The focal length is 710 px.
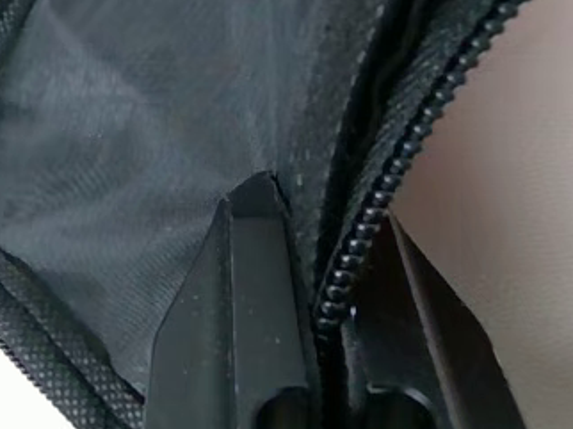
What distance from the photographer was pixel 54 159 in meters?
0.130

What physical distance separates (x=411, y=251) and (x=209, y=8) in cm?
6.6

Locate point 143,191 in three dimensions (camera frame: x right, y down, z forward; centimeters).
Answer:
(-2.4, -0.4, 11.7)

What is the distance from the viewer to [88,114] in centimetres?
12.7

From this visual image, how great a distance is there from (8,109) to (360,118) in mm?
99

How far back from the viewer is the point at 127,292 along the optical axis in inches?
4.51

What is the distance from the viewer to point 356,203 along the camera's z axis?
0.066 meters

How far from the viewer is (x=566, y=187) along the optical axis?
106mm

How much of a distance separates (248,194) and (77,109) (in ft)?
0.207

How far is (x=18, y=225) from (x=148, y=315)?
0.127ft

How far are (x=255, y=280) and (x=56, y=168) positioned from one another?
0.075 metres

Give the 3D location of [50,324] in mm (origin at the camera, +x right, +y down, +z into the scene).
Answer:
(-41, 19, 120)

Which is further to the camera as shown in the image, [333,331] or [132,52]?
[132,52]

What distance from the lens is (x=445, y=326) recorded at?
0.067 meters

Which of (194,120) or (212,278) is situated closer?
(212,278)

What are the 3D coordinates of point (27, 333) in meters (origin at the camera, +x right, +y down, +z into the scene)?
(-0.045, 0.021, 0.120)

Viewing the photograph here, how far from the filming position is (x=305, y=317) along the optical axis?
0.066 metres

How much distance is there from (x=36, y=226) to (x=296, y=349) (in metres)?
0.082

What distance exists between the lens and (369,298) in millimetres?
69

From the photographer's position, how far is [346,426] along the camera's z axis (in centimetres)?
6.5

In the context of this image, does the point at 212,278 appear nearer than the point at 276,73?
Yes
